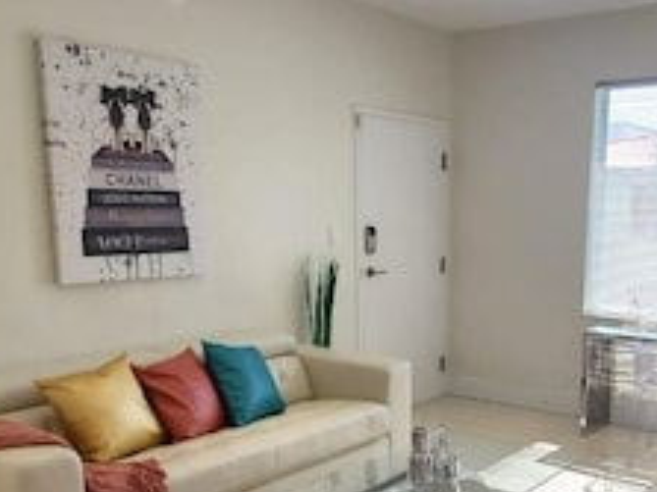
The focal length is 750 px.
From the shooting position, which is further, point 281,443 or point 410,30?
point 410,30

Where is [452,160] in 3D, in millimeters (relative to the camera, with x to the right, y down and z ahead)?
(966, -612, 5610)

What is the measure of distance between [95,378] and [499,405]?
3141 millimetres

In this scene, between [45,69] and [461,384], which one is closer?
[45,69]

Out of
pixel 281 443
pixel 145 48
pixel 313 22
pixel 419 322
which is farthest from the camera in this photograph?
pixel 419 322

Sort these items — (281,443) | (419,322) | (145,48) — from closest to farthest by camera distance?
1. (281,443)
2. (145,48)
3. (419,322)

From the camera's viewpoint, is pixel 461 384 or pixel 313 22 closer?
pixel 313 22

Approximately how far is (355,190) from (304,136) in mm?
534

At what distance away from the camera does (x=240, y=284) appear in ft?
13.9

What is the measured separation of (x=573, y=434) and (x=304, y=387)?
1.86m

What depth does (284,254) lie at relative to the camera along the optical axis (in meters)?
4.47

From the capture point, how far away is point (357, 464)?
124 inches

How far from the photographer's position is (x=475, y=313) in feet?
18.2

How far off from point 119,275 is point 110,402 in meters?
0.77

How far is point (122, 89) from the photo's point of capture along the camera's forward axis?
3.69m

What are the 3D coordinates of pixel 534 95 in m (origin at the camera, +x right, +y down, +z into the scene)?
(1.46, -1.02, 5.17)

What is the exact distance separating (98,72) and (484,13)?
256 centimetres

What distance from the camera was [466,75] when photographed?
5.53m

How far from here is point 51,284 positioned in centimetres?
350

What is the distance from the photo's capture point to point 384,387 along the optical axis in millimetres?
3767

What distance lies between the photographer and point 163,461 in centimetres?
288

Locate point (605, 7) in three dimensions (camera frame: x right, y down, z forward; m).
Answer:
(1.76, -1.47, 4.68)

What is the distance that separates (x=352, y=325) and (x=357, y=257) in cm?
45
